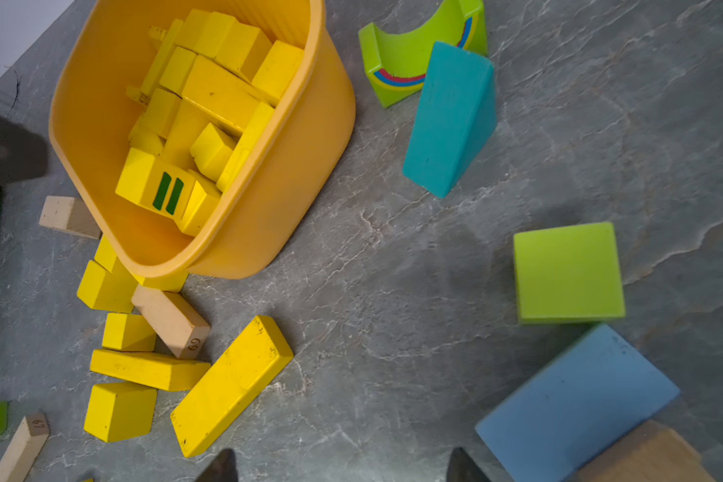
Gripper shoves the light-blue rectangular block at x=600, y=390 sideways, camera view: which way does it go, right or left?
1: left 2: right
=> 2: right
If the robot turned its wrist camera as little as possible so that the light-blue rectangular block at x=600, y=390 just slipped out of view, would it turn left or right?
1: right 2: left
=> 2: left
If y grows downward from the top of the photo, does the lime-green cube at x=568, y=272 have a smaller y than the light-blue rectangular block at x=600, y=390?
1: yes 2: no
=> 1: yes
